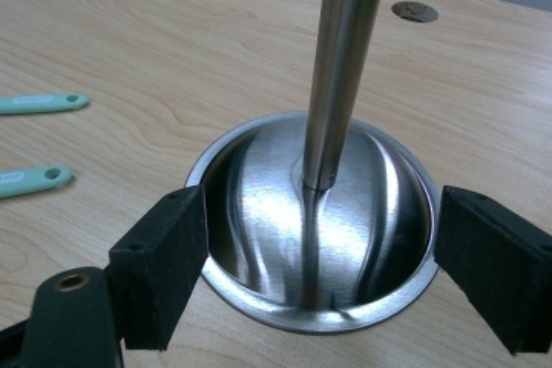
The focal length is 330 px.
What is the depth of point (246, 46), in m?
0.289
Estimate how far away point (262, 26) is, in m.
0.312
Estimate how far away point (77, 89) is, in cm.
24.2
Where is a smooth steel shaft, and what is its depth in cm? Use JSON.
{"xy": [350, 46], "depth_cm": 11.2}
